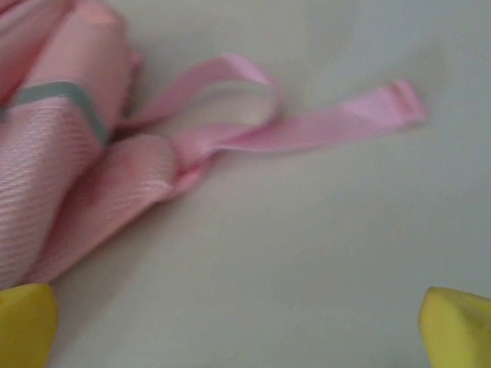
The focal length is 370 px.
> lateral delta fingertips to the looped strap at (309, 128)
Should be 3.8 cm right.
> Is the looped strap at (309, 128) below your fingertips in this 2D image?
No.
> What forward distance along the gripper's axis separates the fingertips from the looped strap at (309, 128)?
11.7 cm forward.
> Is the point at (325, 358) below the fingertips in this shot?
Yes.
